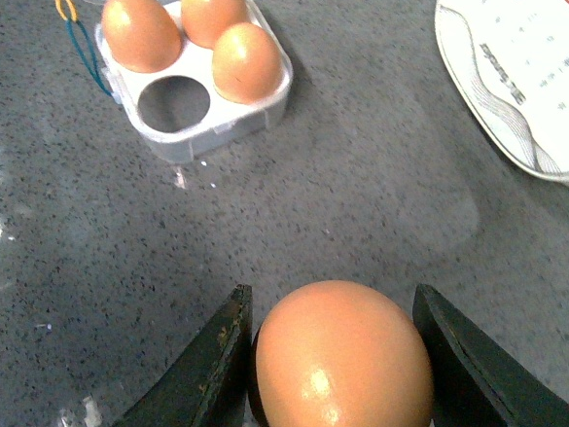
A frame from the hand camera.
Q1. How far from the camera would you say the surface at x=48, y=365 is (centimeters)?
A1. 20.5 centimeters

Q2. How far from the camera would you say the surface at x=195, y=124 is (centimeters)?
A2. 24.6 centimeters

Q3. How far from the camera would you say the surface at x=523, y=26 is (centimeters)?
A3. 19.5 centimeters

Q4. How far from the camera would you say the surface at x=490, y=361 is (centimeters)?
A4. 7.0 centimeters

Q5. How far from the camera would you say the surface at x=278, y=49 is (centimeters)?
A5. 22.2 centimeters

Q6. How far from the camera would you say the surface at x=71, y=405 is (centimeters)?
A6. 19.9 centimeters

